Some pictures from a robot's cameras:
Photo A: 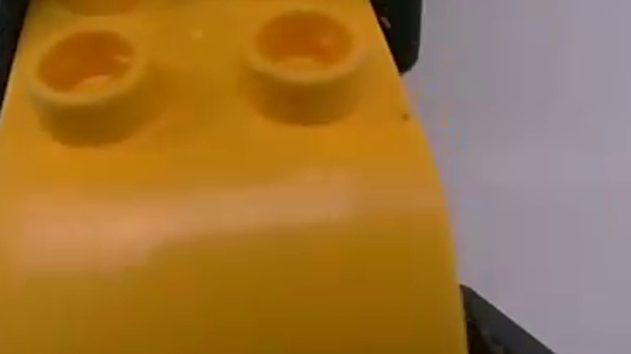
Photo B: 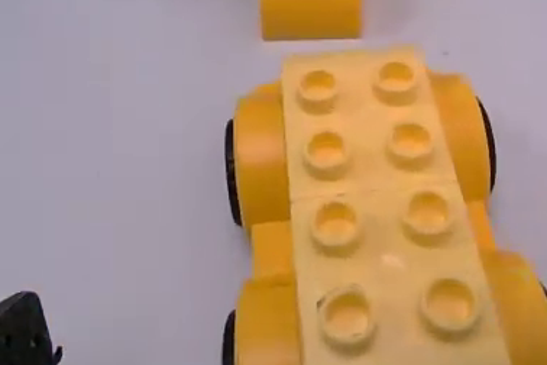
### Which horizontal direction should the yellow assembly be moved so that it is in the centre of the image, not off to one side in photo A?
right

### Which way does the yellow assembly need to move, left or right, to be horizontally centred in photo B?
left

